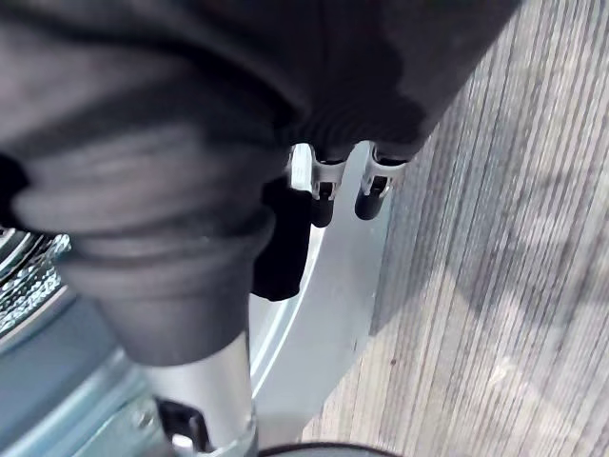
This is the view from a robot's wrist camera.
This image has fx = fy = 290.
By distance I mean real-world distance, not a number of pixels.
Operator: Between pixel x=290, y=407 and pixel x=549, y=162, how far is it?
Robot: 338 millimeters
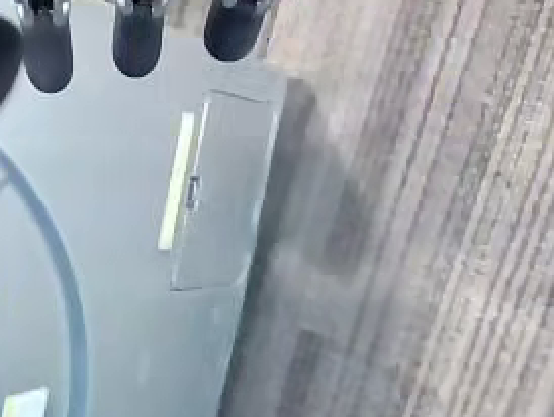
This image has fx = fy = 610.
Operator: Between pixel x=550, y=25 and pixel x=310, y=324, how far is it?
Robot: 264 millimeters
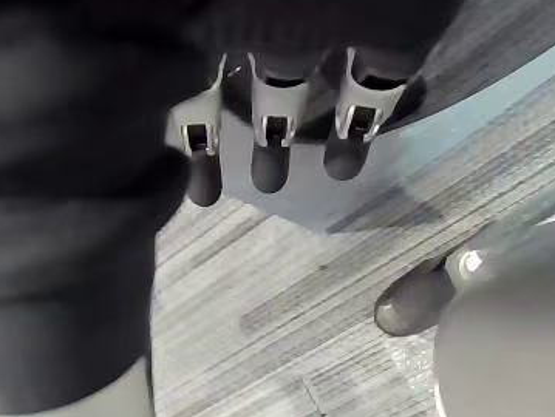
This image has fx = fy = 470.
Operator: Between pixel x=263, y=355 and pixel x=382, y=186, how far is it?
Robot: 272 millimeters
